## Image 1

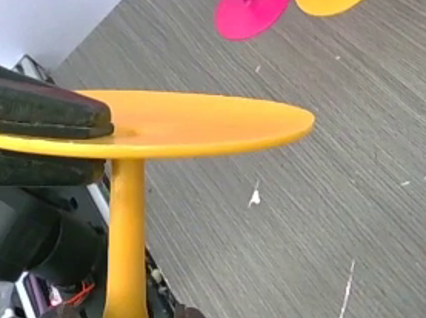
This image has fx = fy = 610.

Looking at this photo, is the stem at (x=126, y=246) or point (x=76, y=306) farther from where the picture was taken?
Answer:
Point (x=76, y=306)
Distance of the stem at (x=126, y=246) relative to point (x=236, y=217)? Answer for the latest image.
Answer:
35.9 cm
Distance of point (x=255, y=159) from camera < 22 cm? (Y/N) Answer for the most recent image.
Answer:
N
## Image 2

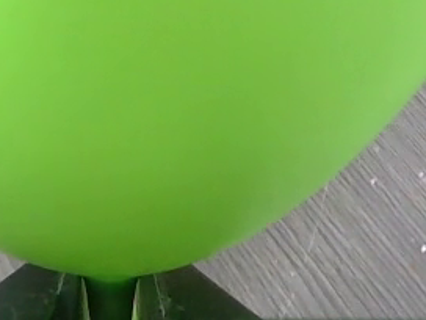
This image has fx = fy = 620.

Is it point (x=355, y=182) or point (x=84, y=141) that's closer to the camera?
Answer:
Point (x=84, y=141)
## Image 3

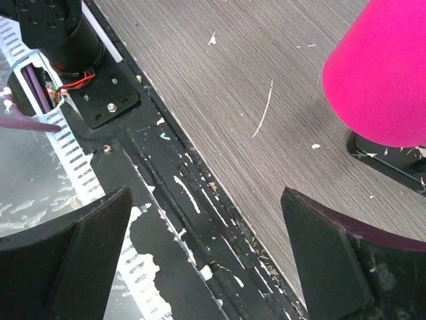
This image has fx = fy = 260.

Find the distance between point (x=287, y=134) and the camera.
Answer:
30.4 cm
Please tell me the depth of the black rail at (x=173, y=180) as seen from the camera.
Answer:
29.3 cm
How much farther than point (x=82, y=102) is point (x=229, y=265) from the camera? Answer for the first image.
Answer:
35.5 cm
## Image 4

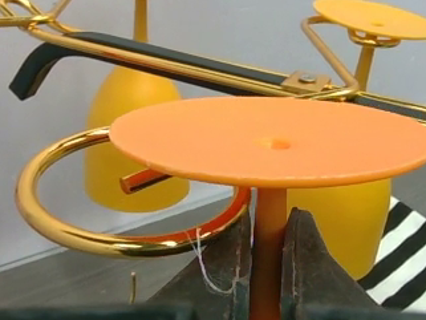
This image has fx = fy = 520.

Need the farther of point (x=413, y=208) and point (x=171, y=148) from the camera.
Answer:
Point (x=413, y=208)
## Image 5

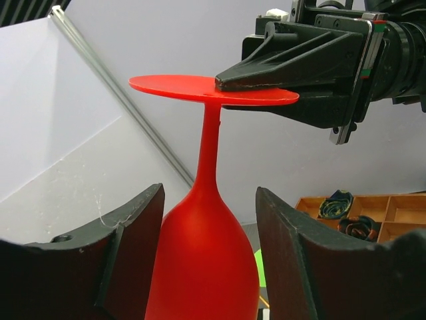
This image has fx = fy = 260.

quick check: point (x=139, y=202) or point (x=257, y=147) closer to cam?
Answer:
Point (x=139, y=202)
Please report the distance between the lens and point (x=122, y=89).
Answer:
89.2 cm
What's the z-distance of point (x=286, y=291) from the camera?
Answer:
8.7 cm
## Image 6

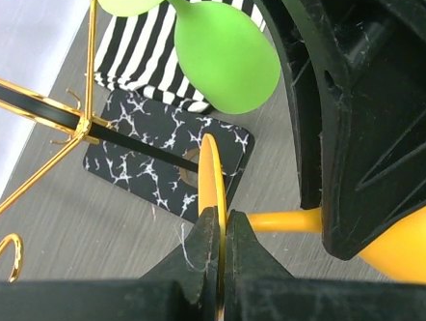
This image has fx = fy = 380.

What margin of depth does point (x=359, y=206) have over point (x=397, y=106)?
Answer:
2.0 cm
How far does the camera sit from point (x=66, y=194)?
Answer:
63.7 cm
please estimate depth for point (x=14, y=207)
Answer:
69.2 cm
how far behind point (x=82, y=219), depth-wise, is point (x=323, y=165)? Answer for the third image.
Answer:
19.5 cm
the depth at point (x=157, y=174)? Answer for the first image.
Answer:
54.8 cm
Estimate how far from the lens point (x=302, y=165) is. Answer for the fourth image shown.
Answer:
10.1 cm
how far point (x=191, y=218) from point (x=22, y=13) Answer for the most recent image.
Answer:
47.0 cm
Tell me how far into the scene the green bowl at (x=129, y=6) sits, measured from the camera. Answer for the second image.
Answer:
5.0 cm
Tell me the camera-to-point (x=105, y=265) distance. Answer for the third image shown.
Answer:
11.4 cm
